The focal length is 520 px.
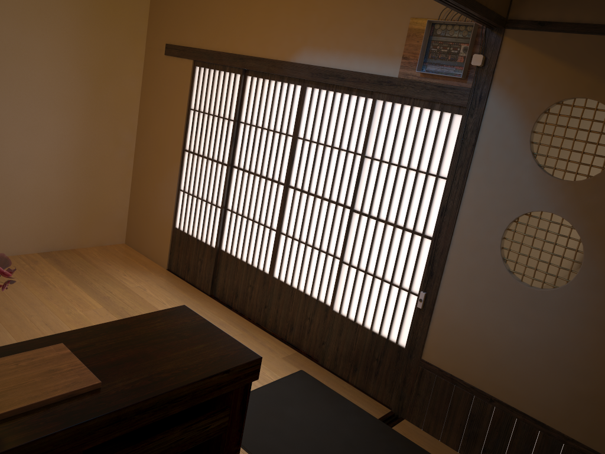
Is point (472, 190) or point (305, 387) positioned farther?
point (305, 387)

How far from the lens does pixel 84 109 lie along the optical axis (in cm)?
489

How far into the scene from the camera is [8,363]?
158 centimetres

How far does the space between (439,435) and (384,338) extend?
2.19 feet

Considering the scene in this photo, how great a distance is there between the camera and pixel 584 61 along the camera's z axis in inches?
102

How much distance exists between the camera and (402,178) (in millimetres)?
5219

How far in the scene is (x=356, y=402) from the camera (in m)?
3.48

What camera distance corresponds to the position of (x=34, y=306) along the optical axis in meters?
3.96

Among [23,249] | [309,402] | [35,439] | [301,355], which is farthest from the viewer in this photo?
[23,249]

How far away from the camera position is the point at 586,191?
2.62 m

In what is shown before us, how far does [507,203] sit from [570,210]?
0.32 meters

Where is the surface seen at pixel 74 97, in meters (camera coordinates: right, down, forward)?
(-2.08, -1.05, 4.79)

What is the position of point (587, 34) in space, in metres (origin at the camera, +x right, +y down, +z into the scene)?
(1.40, -0.87, 2.58)

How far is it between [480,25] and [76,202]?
13.0 feet

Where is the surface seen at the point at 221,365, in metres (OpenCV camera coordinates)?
(-0.28, 0.53, 1.82)

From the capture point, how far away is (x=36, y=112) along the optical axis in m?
4.58

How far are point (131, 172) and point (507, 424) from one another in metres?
4.16

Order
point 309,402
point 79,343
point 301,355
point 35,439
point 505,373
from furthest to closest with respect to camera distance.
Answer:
point 301,355 → point 309,402 → point 505,373 → point 79,343 → point 35,439

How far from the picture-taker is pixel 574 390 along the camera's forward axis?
8.90ft

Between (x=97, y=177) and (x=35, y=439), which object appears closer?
(x=35, y=439)

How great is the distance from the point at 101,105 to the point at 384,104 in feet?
9.65

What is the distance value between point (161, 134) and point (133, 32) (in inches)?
39.7
